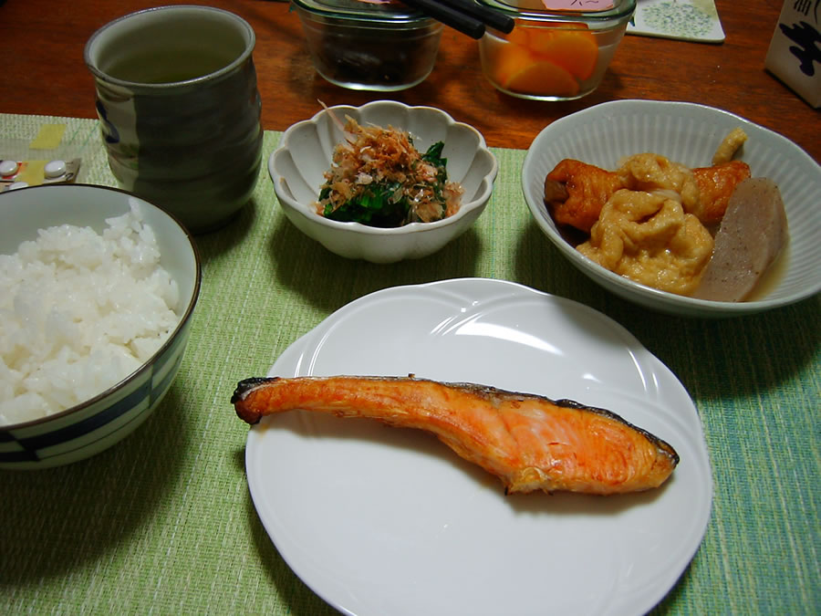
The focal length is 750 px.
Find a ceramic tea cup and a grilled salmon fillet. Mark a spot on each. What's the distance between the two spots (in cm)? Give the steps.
Ceramic tea cup: at (180, 109), depth: about 33.2 cm
Grilled salmon fillet: at (486, 430), depth: about 28.8 cm
Offset across the image: about 18.8 cm
Depth offset = 33.2 - 28.8 = 4.4 cm
Straight-line distance = sqrt(offset across the image^2 + depth offset^2) = sqrt(18.8^2 + 4.4^2) = 19.3 cm
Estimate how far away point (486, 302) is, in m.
0.34
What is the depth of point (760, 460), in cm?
31.2
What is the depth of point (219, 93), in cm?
33.7
